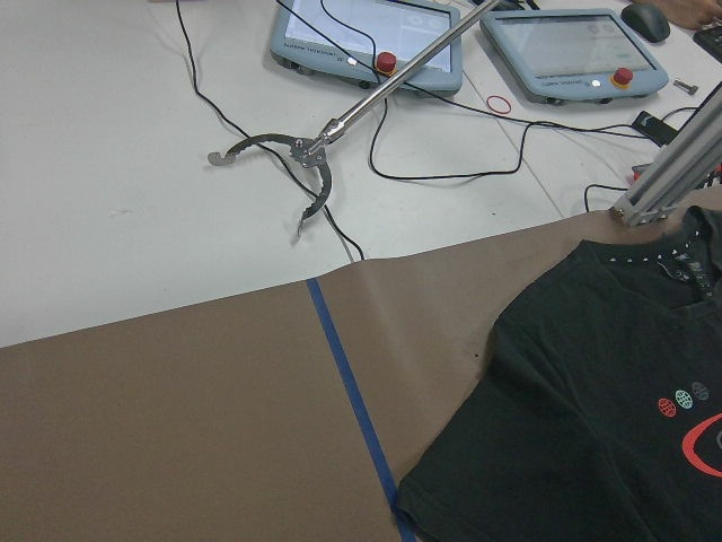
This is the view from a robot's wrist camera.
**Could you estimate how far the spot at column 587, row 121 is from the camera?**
34.1 in

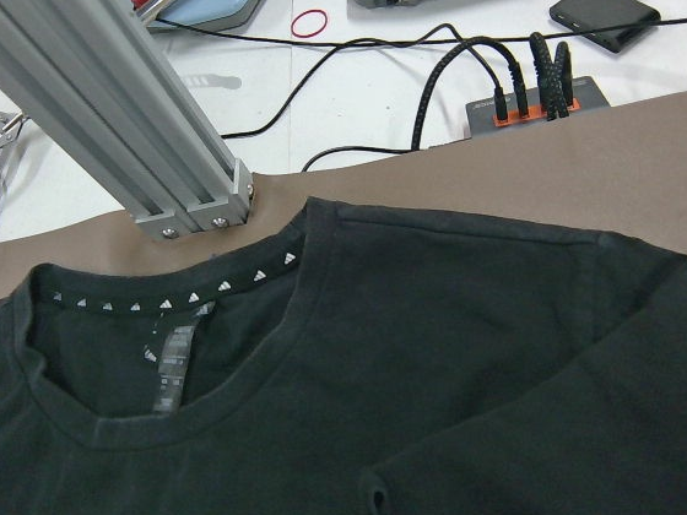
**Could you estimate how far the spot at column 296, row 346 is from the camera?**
10.9 in

